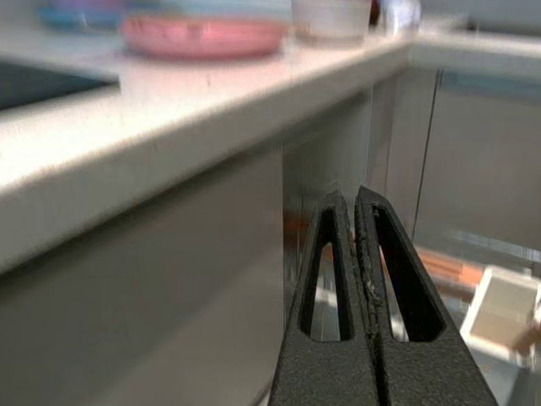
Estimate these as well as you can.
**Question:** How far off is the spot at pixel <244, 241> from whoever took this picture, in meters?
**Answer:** It's 0.475 meters away.

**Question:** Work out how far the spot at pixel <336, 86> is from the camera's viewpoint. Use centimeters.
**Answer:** Approximately 52.0 centimeters.

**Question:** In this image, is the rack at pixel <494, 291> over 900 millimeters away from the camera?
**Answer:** No.

